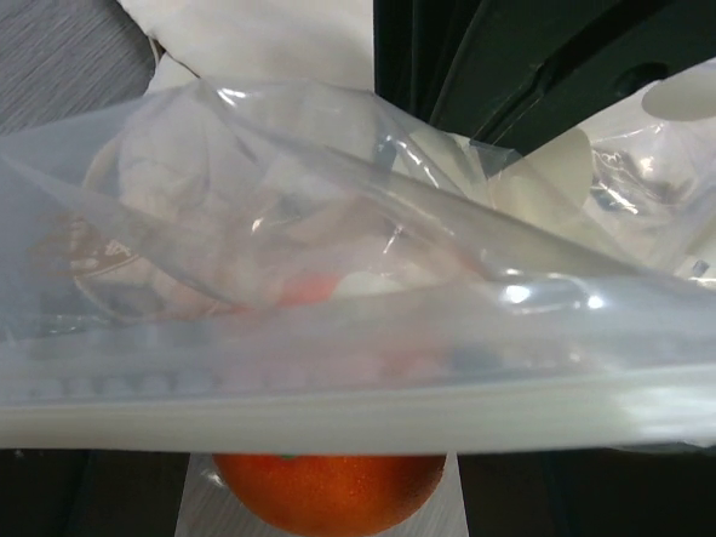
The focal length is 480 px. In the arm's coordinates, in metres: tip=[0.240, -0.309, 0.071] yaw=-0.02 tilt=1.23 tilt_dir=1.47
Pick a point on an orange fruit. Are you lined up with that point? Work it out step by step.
Orange fruit: at (321, 497)
Going straight down, the gripper lands at: (293, 375)
Gap right in the picture ≈ -0.008 m, ignoring height (the point only appears right of the landing spot because of the viewpoint)
Gap up in the picture ≈ -0.041 m
Picture right, in the arm's axes = (cos(yaw), sin(yaw)) = (cos(-0.02), sin(-0.02)) = (1.000, -0.020)
Picture up, in the arm's axes = (-sin(yaw), cos(yaw)) = (0.020, 1.000)
Move = gap right × picture right + gap up × picture up = -0.008 × (1.000, -0.020) + (-0.041) × (0.020, 1.000) = (-0.009, -0.041) m
New position = tip + move = (0.240, -0.309) + (-0.009, -0.041) = (0.231, -0.350) m
Distance to move = √((-0.009)² + (-0.041)²) = 0.042 m
Lined up (within 0.02 m)? 0.042 ≥ 0.02, so no
